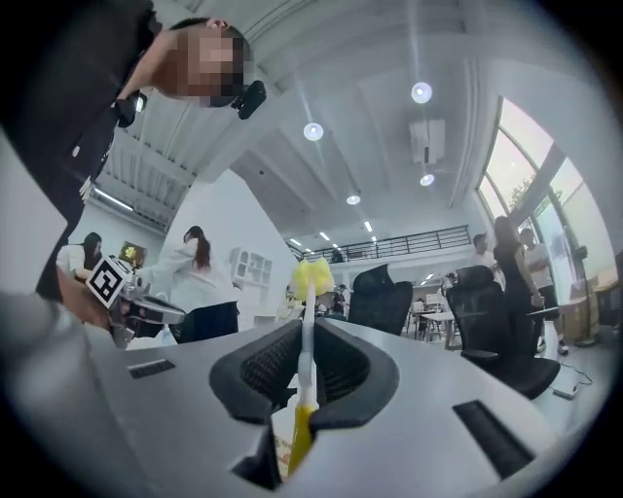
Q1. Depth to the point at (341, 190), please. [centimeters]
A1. 612.6 cm

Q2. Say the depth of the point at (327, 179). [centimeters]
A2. 571.2 cm

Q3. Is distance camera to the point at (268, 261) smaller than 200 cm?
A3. no

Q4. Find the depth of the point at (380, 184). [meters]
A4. 5.421 m

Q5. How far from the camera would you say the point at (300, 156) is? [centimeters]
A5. 480.2 cm

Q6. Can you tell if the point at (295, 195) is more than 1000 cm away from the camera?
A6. no

